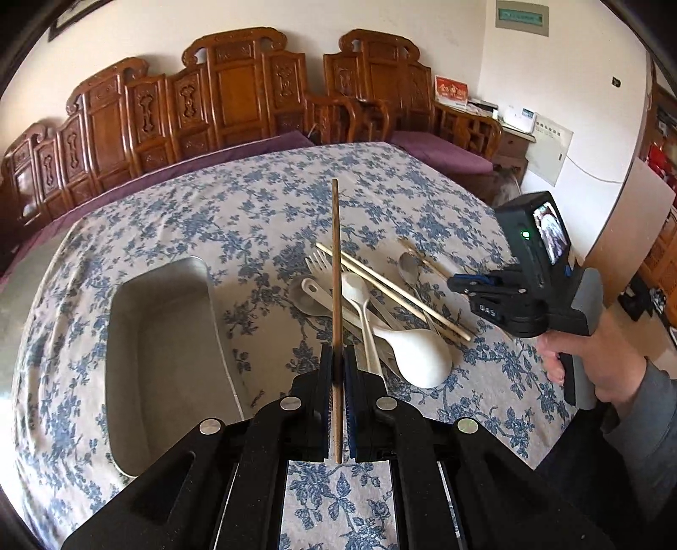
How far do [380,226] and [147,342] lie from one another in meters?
0.353

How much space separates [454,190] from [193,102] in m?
1.199

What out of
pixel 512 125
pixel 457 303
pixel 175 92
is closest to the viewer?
pixel 457 303

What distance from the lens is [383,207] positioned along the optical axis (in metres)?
0.429

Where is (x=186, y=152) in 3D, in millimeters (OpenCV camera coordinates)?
(-730, -652, 973)

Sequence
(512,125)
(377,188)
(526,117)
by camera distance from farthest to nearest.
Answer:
(512,125) → (526,117) → (377,188)

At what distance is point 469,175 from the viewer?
97.6cm

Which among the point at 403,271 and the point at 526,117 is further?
the point at 526,117

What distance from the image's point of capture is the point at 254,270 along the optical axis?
0.312 m

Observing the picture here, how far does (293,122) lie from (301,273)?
115.1 cm

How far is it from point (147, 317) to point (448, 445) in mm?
322

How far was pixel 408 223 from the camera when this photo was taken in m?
0.397

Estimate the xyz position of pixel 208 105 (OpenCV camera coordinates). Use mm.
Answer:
(-614, -864, 893)

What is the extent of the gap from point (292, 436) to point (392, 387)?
168 mm

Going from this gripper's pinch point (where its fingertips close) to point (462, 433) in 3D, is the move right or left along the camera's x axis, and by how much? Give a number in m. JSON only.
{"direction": "right", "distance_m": 0.037}

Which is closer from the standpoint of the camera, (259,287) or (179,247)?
(259,287)

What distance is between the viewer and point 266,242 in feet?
1.154

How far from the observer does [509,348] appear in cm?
24.3

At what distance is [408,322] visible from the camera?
268mm

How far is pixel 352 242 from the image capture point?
0.356 meters

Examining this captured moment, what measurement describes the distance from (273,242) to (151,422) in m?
0.274

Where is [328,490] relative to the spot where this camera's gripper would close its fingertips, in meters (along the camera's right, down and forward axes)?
(-0.007, 0.120, 0.025)

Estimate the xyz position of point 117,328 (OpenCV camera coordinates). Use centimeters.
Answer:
(-22.7, 4.2, 19.4)

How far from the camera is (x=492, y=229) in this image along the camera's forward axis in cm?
40.9

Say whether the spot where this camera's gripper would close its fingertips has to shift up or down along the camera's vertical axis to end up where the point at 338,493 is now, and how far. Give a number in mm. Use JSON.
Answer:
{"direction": "down", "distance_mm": 122}

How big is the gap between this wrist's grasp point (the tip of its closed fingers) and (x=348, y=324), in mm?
130
